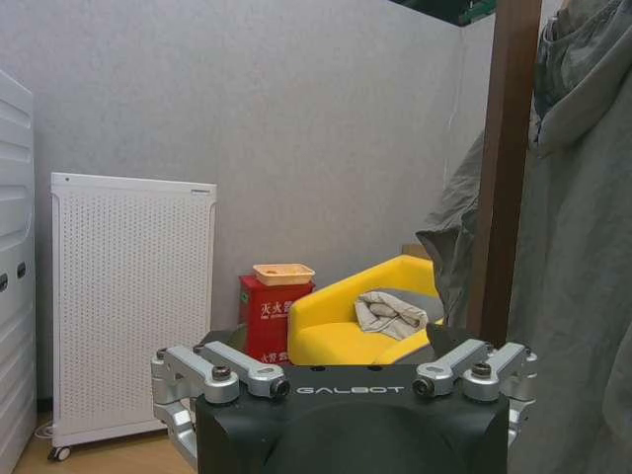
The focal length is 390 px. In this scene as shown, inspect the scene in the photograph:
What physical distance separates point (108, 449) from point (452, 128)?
7.235 feet

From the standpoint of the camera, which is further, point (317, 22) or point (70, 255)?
point (317, 22)

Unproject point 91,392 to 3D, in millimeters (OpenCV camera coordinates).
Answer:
(-719, 475, 1231)

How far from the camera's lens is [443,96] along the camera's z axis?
2191 mm

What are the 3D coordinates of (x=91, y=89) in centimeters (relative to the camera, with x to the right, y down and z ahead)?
(-82.6, -56.3, 141.3)

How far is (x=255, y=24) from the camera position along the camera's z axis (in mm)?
1659

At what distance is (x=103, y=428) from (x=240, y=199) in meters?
0.987

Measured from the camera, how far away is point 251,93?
66.53 inches

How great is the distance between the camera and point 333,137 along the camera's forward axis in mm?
1909

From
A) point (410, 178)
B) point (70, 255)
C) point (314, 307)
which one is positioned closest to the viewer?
point (70, 255)

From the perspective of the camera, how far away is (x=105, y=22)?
1.406m

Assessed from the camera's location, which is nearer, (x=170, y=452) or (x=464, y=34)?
(x=170, y=452)

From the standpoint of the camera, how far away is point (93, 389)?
4.039ft

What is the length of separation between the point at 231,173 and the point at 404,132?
97.7 centimetres

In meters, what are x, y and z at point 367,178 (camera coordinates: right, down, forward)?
(0.261, -0.337, 2.027)

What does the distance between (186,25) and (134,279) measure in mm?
1026

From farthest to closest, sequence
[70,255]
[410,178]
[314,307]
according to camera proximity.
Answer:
[410,178], [314,307], [70,255]

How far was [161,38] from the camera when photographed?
1.494 metres

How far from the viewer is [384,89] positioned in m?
2.006

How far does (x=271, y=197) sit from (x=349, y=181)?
42.9 cm

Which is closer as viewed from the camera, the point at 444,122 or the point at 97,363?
the point at 97,363

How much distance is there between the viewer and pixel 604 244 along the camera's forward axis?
30.5 centimetres

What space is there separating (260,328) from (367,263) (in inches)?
29.05
